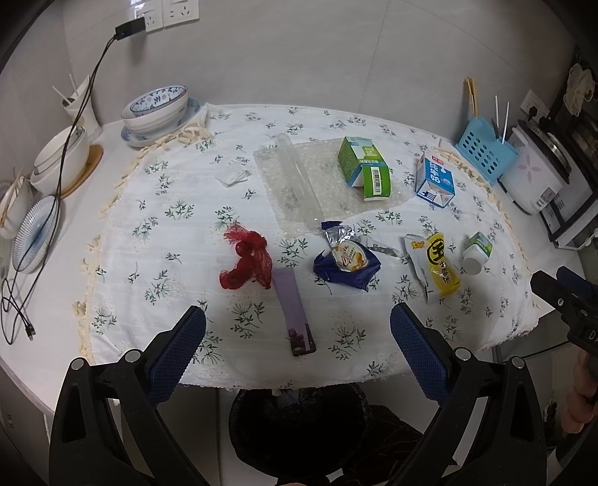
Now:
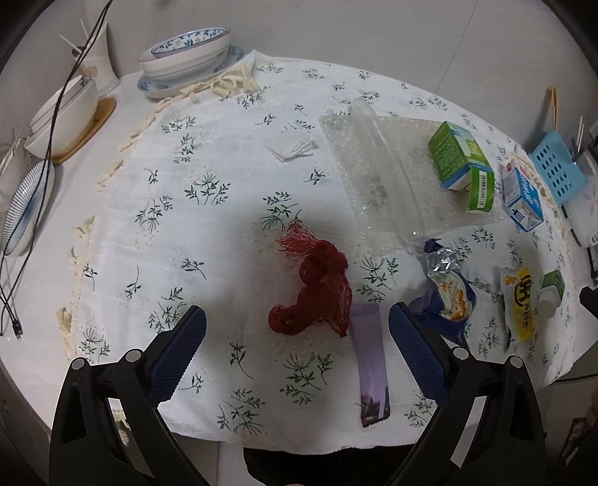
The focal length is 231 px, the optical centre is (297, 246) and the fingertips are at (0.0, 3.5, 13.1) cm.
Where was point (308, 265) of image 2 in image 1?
[242, 246]
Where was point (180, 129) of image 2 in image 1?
[157, 171]
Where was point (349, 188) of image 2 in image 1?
[271, 199]
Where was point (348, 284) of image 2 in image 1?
[268, 255]
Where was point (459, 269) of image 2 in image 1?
[357, 239]
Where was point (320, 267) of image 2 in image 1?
[249, 246]
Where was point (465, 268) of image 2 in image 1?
[366, 239]
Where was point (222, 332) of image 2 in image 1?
[192, 293]
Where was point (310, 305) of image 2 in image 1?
[244, 269]
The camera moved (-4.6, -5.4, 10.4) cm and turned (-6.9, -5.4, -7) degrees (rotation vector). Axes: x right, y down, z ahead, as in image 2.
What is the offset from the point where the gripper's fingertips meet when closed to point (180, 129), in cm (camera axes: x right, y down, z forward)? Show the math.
Match in image 1: (157, 171)
Lens distortion: too large to triangulate
Depth ~ 23.5 cm
Right of the camera ~ -14.6 cm
Down from the camera ~ -14.5 cm
From the fingertips = (right, down, depth) - fingertips = (-14.6, -14.5, 23.5) - (0.0, 3.5, 13.1) = (-14.6, -18.0, 10.4) cm
Is that point where the fingertips would close? no
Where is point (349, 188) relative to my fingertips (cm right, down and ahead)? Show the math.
Match in image 1: (271, 199)
Lens distortion: small
Without the rotation = (271, 199) rotated by (6.9, 5.4, 7) degrees = (300, 168)
Disparity in x = 300 - 349 = -49 px
Pixels from centre = 300 - 297 = 3 px
Depth = (focal length * move right - pixels from centre * move ahead) / disparity = (231 * (-4.6) - 3 * 10.4) / (-49) = (-1062.6 - 31.2) / (-49) = -1093.8 / (-49) = 22.3 cm
Right of the camera ~ 5.2 cm
Down from the camera ~ -5.7 cm
From the fingertips = (right, down, depth) - fingertips = (5.2, -5.7, 22.3) - (0.0, 3.5, 13.1) = (5.2, -9.2, 9.2) cm
Is that point where the fingertips would close? no
